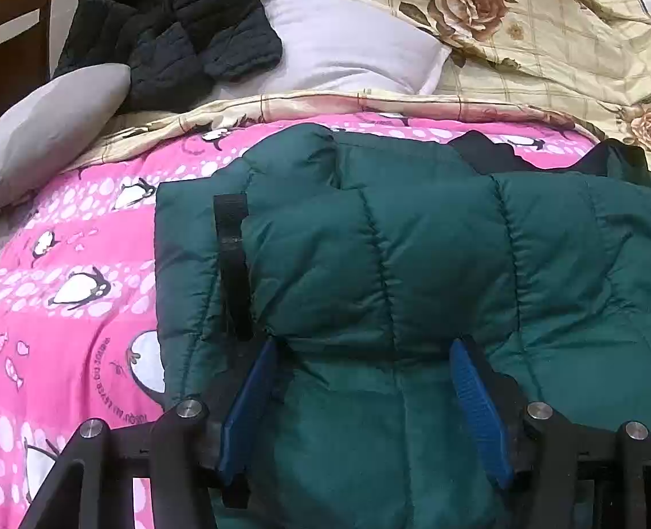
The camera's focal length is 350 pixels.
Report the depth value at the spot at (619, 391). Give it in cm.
The spot at (619, 391) sits about 8.2 centimetres away.
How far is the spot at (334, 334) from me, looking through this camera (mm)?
Depth: 109 millimetres.
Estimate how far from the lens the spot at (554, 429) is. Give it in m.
0.060 metres.
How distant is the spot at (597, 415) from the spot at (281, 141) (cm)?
18.3 centimetres or so.
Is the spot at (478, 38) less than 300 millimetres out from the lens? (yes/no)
no
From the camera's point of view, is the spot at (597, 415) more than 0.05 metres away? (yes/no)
yes
